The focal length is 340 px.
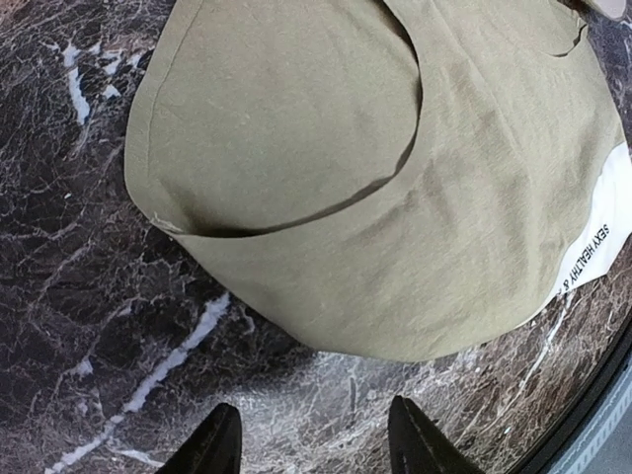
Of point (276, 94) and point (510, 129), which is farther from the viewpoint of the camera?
point (510, 129)

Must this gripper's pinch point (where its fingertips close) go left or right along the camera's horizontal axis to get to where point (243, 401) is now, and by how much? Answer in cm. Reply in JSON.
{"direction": "left", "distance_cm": 2.8}

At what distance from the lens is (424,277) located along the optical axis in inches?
4.85

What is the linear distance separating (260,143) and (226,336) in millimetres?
73

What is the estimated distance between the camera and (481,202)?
14.3 centimetres

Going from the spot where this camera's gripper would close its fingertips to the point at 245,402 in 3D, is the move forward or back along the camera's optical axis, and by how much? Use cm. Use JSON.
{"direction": "forward", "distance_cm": 3.2}

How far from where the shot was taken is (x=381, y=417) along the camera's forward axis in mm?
139

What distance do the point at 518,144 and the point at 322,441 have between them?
0.179 metres

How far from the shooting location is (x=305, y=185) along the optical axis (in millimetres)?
127

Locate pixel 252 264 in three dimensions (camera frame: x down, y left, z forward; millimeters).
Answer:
(8, 18, 108)

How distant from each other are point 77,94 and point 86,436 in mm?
143

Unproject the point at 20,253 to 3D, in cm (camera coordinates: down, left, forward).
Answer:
(0.6, 11.4, 10.1)

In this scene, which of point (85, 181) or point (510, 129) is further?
point (510, 129)

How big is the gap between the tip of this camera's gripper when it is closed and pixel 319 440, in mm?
54

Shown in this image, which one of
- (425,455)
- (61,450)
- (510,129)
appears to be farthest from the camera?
(510,129)

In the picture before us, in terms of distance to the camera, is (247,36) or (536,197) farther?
(536,197)

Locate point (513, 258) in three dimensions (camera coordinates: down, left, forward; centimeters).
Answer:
(0.9, -9.6, 13.8)

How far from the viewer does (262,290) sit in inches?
4.26

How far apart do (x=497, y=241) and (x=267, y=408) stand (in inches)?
4.91

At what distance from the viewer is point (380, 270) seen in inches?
4.73

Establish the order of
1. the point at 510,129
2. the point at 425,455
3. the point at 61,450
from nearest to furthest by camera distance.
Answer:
1. the point at 425,455
2. the point at 61,450
3. the point at 510,129

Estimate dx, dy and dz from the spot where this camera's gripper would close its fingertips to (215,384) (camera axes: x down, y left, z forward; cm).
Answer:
(0.3, 3.8, 2.9)

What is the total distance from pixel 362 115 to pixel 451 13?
0.089 metres

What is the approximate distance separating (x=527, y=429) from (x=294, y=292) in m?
0.196

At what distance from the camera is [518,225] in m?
0.147

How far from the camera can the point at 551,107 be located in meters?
0.163

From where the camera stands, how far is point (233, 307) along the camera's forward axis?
0.402ft
